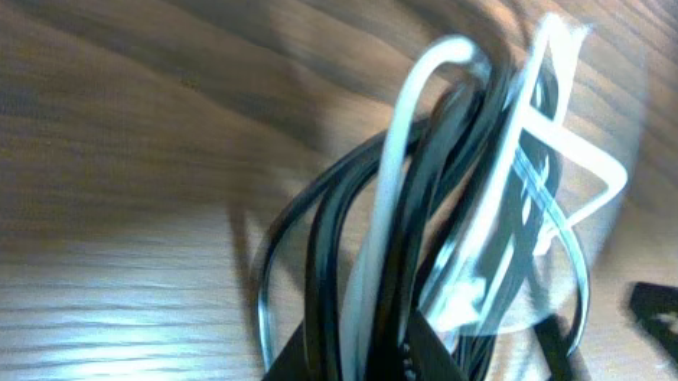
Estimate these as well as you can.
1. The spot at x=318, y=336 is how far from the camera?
0.080 m
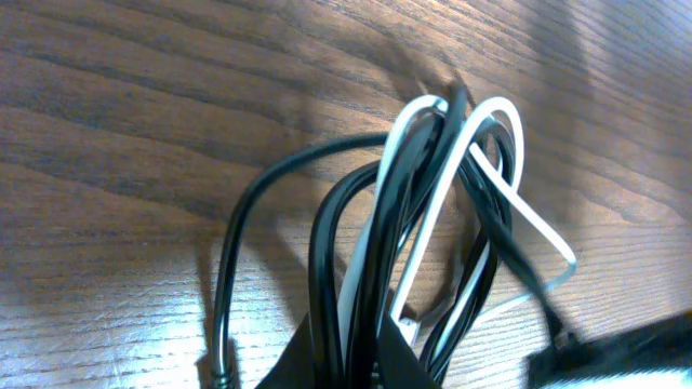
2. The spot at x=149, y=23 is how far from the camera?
0.099 m
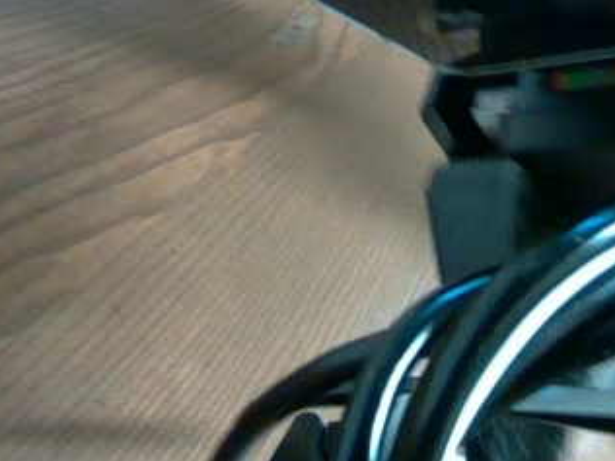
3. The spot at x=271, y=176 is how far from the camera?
0.372 m
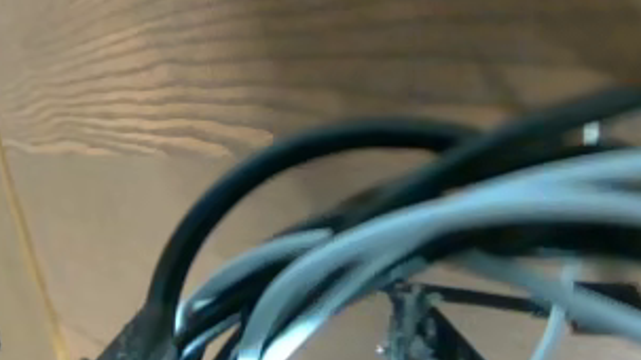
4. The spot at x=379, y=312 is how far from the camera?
0.312 m
